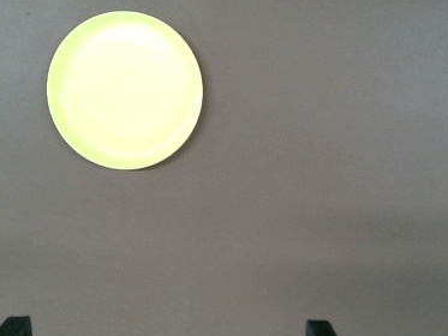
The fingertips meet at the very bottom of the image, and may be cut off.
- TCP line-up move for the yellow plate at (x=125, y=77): 8 cm left and 12 cm up.
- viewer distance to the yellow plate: 56 cm.
